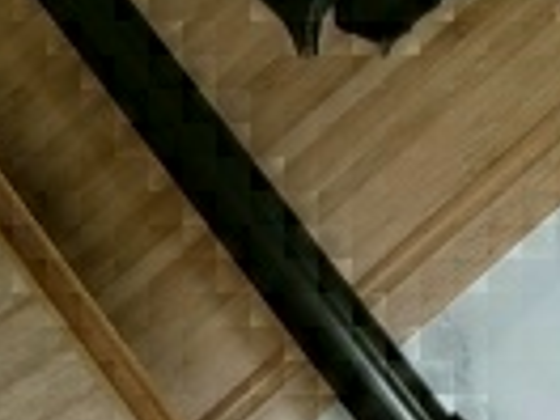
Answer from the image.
* **the surface at 239,40 depth from viewpoint:** 17.4 inches
* **the surface at 324,154 camera depth:** 17.2 inches
* **lens-to-surface at 44,396 distance:** 16.3 inches
* **depth at the surface at 515,371:** 17.3 inches
* **the surface at 176,40 camera distance:** 17.4 inches
* **the surface at 163,193 depth from viewpoint:** 17.1 inches
* **the surface at 248,358 range from camera:** 16.8 inches
